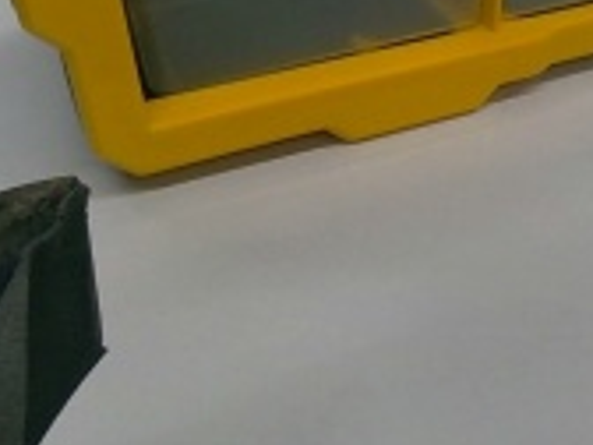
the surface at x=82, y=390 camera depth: 19 cm
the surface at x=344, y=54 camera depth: 25 cm
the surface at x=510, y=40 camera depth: 25 cm
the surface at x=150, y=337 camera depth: 20 cm
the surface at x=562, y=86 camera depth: 28 cm
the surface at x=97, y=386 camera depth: 19 cm
